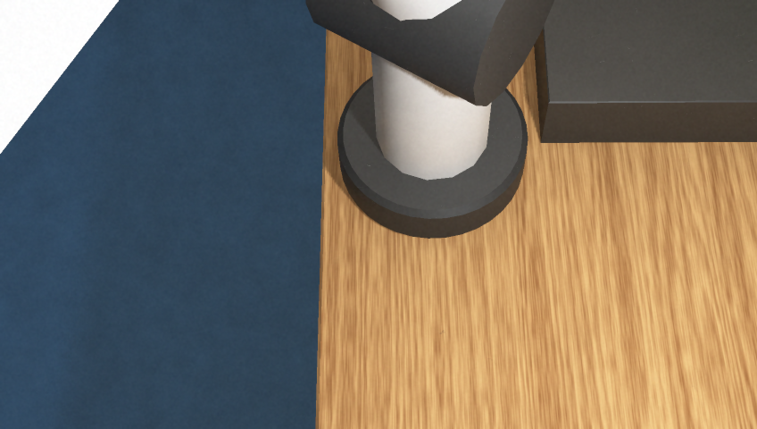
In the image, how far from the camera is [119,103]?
72.53 inches

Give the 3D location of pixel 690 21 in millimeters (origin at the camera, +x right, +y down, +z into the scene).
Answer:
(210, -130, 700)

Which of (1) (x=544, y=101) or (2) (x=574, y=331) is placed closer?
(2) (x=574, y=331)

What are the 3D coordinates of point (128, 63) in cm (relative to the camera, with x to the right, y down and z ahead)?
(-45.4, -27.3, 188.3)

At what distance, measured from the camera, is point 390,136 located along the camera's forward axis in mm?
642

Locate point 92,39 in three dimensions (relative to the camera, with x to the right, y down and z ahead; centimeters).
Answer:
(-52.6, -32.1, 191.2)

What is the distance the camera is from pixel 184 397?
62.14 inches

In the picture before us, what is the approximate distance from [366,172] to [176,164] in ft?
3.81

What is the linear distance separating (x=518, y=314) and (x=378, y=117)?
5.98 inches

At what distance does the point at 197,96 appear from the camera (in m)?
1.84

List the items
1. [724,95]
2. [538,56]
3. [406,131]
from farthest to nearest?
[538,56] > [724,95] > [406,131]

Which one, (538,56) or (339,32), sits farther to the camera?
(538,56)

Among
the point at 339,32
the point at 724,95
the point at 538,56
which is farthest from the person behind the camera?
the point at 538,56

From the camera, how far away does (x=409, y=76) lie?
57.3 centimetres

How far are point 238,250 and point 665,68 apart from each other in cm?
110.6

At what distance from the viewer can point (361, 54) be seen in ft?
2.48

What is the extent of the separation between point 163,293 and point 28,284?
0.22m

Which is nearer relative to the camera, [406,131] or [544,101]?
[406,131]

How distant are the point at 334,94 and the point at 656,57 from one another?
0.730 ft

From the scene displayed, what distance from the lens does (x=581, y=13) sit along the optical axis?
70.6 centimetres

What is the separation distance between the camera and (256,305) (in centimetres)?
164.7

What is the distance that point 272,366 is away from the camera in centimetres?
159.7

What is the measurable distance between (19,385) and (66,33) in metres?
1.46
